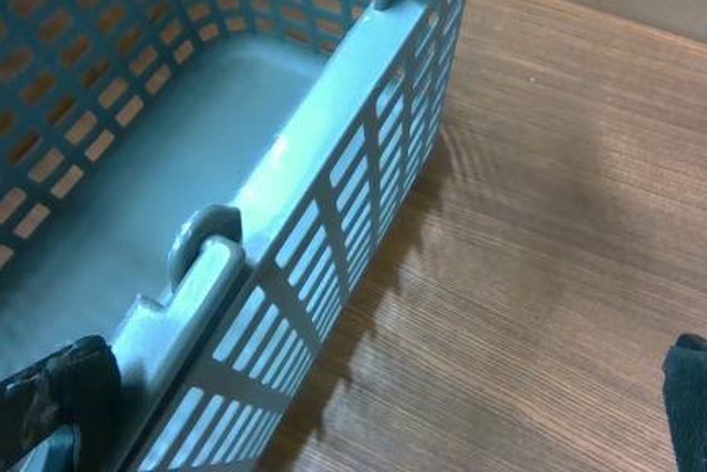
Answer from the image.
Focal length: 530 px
Is the grey plastic lattice basket located at <137, 25> further left than the gripper is? Write 1 for yes and 0 for no.
Answer:
1
how far forward along the tool axis is the grey plastic lattice basket located at <137, 25> relative to the finger tips
Answer in centimeters.
Answer:
35.0
